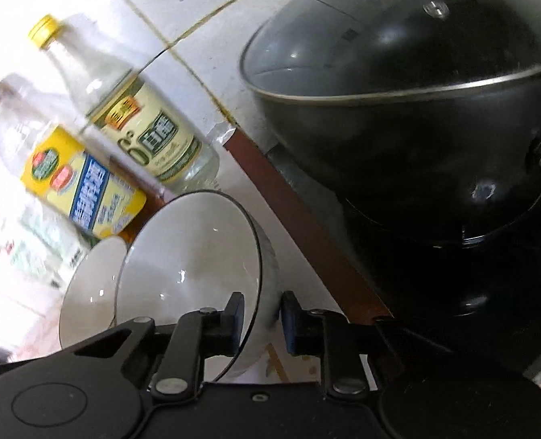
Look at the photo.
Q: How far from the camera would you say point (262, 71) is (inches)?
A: 6.6 in.
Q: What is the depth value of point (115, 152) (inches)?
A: 11.5 in.
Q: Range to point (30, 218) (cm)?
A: 27.4 cm.
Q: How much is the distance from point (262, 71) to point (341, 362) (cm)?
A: 16.3 cm.
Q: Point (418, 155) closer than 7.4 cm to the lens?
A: No.
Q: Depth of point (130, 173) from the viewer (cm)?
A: 30.6 cm.
